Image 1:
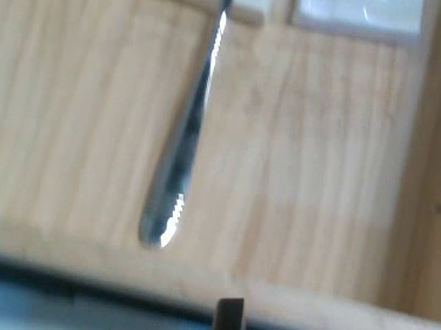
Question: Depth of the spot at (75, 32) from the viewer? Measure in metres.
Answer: approximately 0.422m

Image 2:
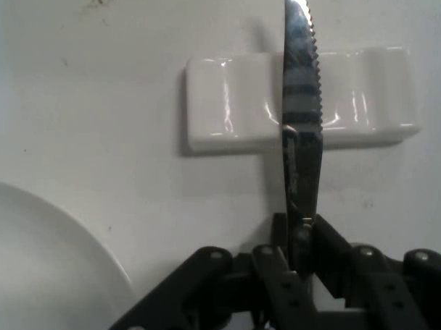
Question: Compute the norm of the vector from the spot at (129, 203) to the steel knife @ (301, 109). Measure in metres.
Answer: approximately 0.090m

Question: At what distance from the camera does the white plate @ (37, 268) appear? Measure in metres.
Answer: approximately 0.196m

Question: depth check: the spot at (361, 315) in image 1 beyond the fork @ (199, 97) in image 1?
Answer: no

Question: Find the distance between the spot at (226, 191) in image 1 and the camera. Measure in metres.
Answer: approximately 0.398m

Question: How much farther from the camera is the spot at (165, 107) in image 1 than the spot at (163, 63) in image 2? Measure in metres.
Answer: 0.198m

